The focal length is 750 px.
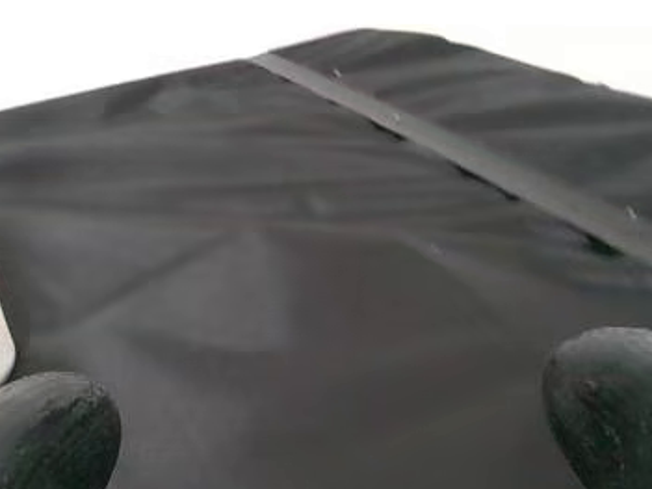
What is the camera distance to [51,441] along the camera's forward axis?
3.10 inches

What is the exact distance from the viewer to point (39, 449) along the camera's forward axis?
0.249 ft

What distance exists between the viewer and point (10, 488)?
68 mm

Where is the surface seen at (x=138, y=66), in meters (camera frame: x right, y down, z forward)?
(-0.119, -0.112, 0.478)

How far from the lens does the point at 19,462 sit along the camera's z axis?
7.1cm

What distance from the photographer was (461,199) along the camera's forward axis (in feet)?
1.041

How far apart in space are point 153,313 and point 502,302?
113mm

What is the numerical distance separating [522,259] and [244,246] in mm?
99

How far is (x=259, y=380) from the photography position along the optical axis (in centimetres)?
21.3

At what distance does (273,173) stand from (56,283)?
0.423 feet

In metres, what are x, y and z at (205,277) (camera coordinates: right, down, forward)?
(-0.043, 0.012, 0.263)

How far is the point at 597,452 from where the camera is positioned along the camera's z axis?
0.091 m

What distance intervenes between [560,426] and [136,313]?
0.176 metres

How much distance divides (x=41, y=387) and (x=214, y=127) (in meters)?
0.361

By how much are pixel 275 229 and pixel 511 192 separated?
0.099 metres

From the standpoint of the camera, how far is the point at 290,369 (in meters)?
0.215

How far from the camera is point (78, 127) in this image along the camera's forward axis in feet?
1.480

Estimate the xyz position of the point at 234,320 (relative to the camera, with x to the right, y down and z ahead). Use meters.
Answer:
(-0.029, 0.025, 0.240)
